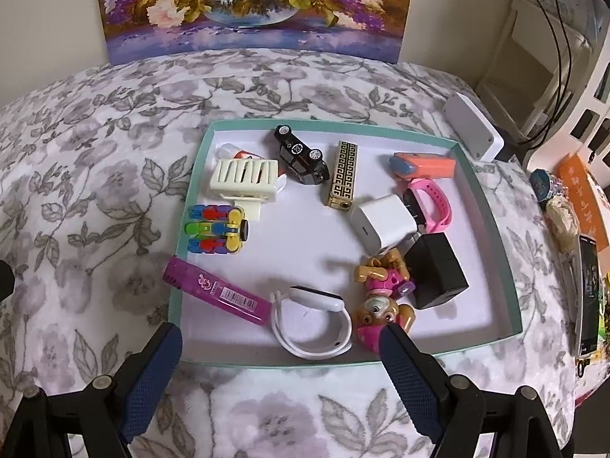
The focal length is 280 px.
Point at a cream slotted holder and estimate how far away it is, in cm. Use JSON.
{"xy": [243, 177], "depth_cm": 20.0}
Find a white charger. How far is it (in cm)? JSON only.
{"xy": [382, 220], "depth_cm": 20.6}
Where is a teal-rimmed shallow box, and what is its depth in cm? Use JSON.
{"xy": [482, 231], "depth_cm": 22.8}
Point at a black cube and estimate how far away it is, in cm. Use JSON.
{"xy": [438, 270], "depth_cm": 17.4}
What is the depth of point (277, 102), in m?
0.315
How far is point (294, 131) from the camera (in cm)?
26.7
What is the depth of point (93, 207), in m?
0.243
